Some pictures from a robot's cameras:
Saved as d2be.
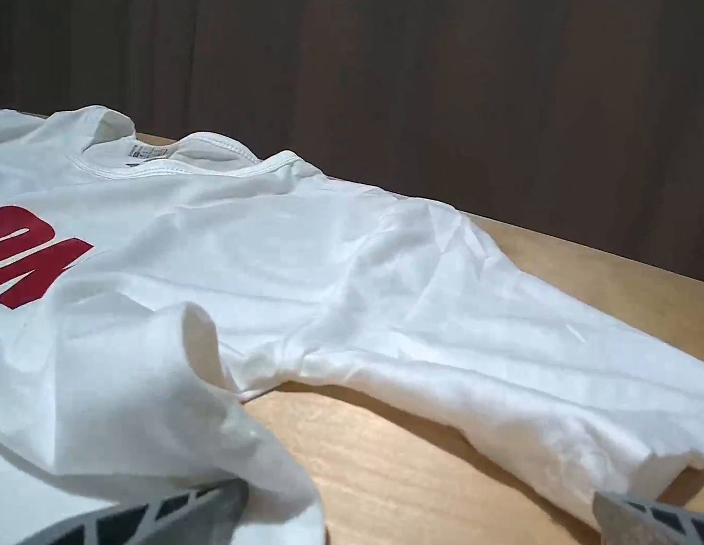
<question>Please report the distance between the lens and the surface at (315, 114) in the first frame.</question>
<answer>Roughly 105.5 cm from the viewpoint.</answer>
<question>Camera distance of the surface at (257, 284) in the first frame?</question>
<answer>About 22.3 cm from the camera.</answer>
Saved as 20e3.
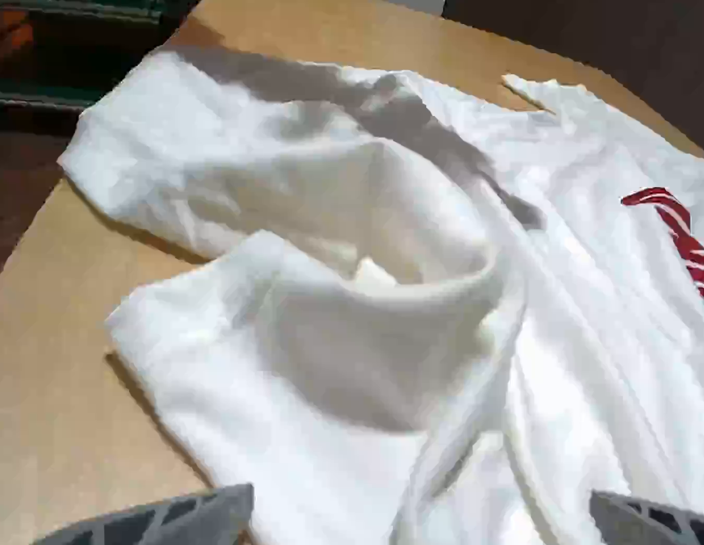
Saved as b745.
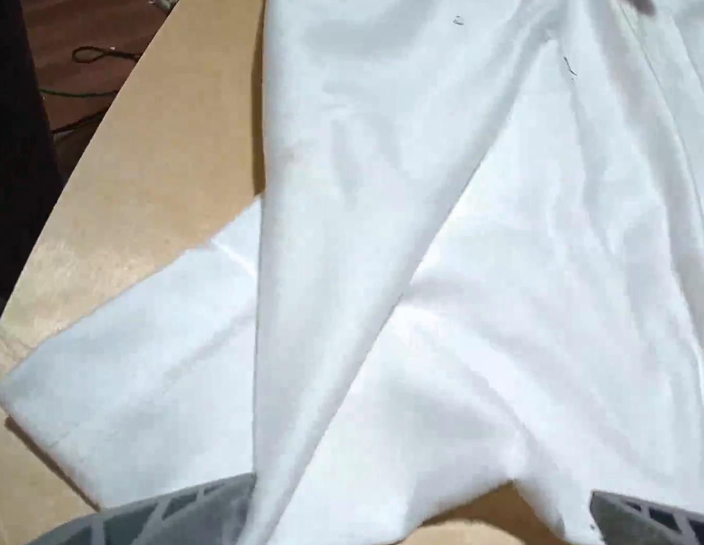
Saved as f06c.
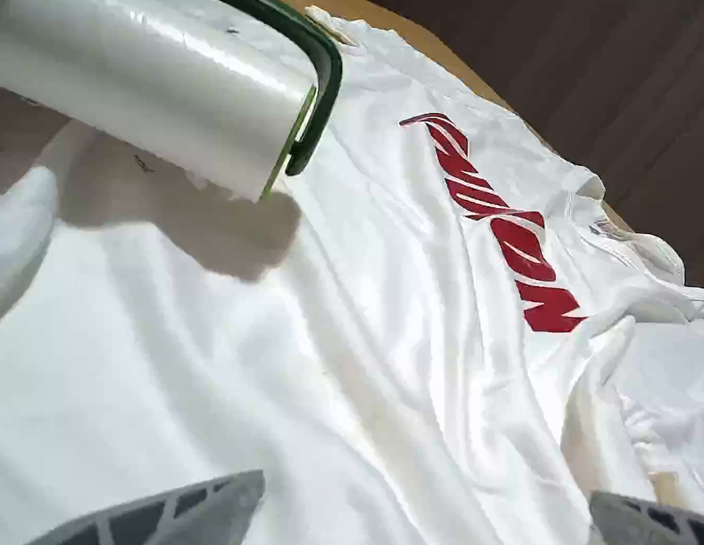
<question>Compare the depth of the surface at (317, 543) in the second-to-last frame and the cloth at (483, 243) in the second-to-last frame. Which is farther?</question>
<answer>The cloth at (483, 243) in the second-to-last frame, it's more distant.</answer>
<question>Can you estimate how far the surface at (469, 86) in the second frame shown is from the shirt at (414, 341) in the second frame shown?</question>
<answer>~42.6 cm</answer>
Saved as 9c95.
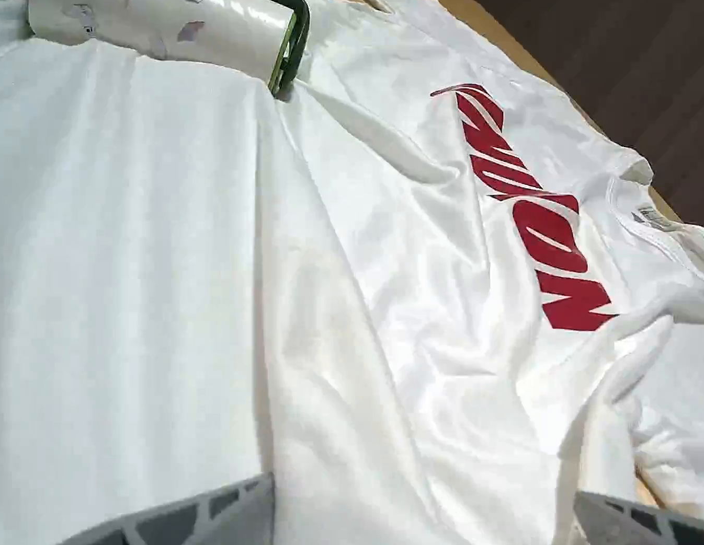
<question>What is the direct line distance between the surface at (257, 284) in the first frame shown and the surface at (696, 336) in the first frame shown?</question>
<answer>Best guess: 23.0 cm.</answer>
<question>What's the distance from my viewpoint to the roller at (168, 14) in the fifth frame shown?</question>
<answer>22.3 cm, roughly.</answer>
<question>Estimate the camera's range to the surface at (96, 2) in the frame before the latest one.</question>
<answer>Roughly 14.5 cm.</answer>
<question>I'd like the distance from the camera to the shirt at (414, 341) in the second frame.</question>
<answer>That's 12.9 cm.</answer>
